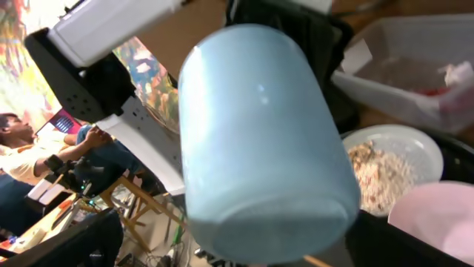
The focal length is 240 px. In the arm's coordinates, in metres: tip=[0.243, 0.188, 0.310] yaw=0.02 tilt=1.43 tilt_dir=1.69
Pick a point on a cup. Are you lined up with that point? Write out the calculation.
Cup: at (258, 141)
Spot straight below the gripper: (234, 221)
Error right in the image ≈ 0.028 m
Error up in the image ≈ 0.000 m
Image right, in the arm's axes = (cos(yaw), sin(yaw)) = (cos(0.02), sin(0.02)) = (1.000, 0.020)
Image up, in the arm's axes = (-sin(yaw), cos(yaw)) = (-0.020, 1.000)
Move = error right · image right + error up · image up = 0.028 · (1.000, 0.020) + 0.000 · (-0.020, 1.000) = (0.028, 0.001) m
Goal = tip + move = (0.243, 0.188) + (0.028, 0.001) = (0.271, 0.189) m
Distance to move = √(0.028² + 0.001²) = 0.028 m
Lined up (within 0.02 m)? 0.028 ≥ 0.02, so no
